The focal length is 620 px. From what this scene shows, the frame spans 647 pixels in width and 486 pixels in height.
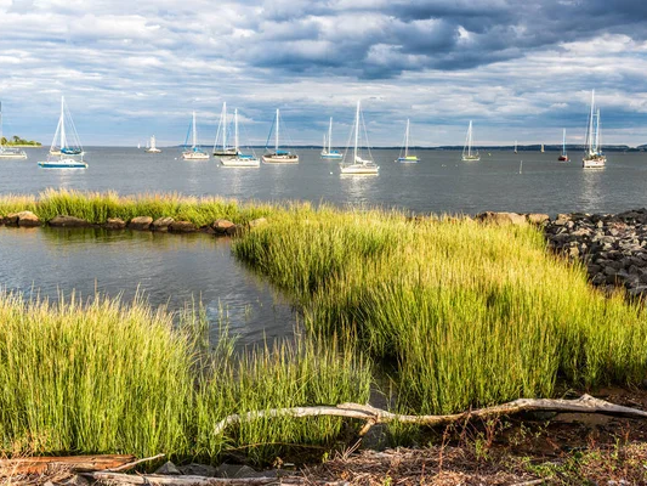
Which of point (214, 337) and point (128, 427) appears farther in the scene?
point (214, 337)

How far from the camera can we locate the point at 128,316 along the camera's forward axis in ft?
24.4

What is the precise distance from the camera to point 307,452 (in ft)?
19.2

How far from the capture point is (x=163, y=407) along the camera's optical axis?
18.5ft

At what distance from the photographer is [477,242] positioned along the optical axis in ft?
47.1

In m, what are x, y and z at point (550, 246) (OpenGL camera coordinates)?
(6.51, -0.09, -17.60)

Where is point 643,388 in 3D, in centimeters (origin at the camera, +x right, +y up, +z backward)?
(408, -184, -780)

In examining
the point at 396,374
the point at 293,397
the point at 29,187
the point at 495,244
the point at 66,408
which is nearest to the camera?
the point at 66,408

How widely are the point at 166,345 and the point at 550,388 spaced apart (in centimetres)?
448

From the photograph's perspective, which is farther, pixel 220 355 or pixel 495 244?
pixel 495 244

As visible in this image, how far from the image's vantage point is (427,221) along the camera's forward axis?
18354 millimetres

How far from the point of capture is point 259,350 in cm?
921

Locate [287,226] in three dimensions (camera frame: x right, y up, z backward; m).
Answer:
(-1.06, 0.48, -18.02)

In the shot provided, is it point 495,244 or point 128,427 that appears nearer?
point 128,427

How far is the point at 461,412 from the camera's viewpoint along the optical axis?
6.58m

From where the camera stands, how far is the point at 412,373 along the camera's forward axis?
24.4 ft

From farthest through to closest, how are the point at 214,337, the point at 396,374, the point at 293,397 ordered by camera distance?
the point at 214,337 > the point at 396,374 > the point at 293,397

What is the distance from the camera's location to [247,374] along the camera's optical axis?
255 inches

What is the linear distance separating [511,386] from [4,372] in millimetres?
5222

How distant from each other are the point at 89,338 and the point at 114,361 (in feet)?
1.42

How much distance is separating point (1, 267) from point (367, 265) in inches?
411

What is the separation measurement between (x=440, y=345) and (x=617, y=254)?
9343mm

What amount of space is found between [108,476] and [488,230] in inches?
529
